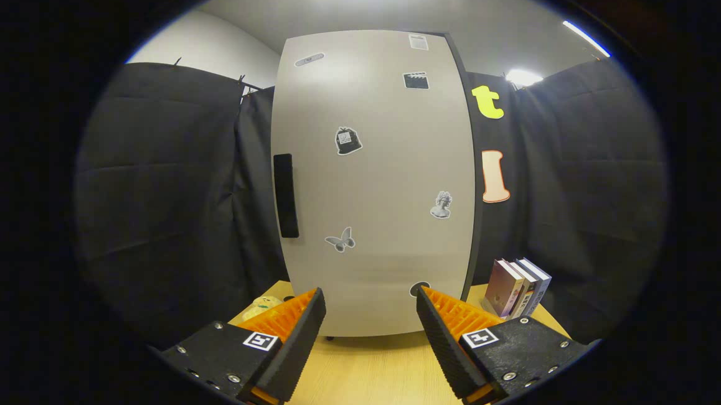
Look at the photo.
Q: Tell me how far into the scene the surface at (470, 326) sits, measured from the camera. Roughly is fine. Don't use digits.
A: eight centimetres
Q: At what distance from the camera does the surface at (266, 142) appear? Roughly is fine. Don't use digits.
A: ninety-seven centimetres
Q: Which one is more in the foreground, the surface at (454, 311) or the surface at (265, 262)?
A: the surface at (454, 311)
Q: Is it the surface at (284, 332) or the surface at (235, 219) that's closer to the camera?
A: the surface at (284, 332)
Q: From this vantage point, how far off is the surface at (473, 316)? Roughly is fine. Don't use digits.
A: nine centimetres
